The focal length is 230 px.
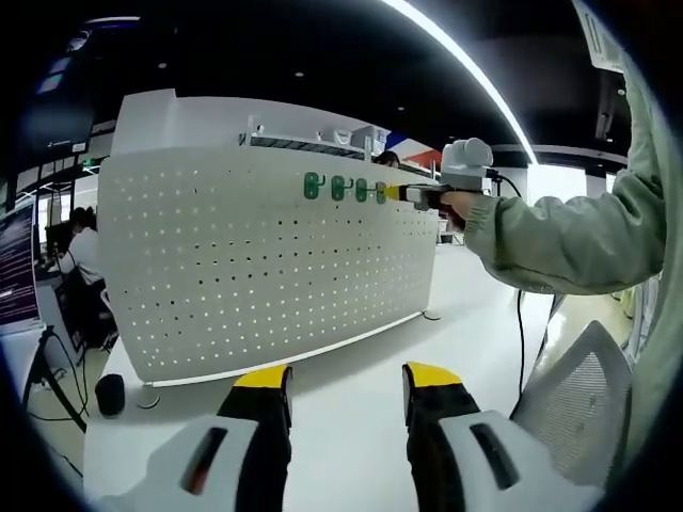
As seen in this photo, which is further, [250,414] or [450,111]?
[450,111]

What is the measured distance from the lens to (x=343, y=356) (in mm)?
416

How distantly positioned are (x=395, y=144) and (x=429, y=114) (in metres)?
0.95

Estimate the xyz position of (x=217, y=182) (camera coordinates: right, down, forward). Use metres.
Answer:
(-0.176, -0.107, 0.262)

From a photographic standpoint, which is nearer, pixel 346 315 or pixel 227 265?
pixel 227 265

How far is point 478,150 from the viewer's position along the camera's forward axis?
0.24m

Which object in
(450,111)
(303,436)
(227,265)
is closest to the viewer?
(303,436)

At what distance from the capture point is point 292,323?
377 mm

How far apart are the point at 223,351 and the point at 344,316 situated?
239 millimetres

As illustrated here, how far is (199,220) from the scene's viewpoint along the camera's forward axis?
10.20 inches

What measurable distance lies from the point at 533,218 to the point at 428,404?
0.813 ft

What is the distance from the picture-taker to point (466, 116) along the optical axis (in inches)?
113.97

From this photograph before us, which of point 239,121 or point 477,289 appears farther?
point 239,121

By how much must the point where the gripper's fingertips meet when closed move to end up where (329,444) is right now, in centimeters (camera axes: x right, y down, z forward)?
(-1.8, 18.3, 9.2)

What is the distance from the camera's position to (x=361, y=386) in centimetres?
33.2

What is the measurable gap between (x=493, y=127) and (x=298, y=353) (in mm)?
4802

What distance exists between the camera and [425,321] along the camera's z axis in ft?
1.83

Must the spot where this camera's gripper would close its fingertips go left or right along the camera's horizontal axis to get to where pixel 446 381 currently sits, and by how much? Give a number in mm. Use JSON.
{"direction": "right", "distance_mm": 47}

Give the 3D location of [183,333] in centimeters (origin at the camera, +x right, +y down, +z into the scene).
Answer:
(-24.7, 11.1, 26.7)

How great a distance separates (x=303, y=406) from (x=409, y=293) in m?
0.38

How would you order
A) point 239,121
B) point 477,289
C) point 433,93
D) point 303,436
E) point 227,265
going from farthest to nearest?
point 433,93 > point 239,121 > point 477,289 > point 227,265 > point 303,436

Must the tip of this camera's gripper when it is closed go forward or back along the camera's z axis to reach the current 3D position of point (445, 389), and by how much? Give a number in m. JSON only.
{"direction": "back", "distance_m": 0.049}

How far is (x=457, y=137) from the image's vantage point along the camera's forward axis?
3703 mm

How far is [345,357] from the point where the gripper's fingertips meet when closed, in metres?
0.32

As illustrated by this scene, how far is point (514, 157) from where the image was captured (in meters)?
3.95

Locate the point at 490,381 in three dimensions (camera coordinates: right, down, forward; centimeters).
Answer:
(26.7, 22.2, 30.8)

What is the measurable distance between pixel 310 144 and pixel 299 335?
8.123 feet
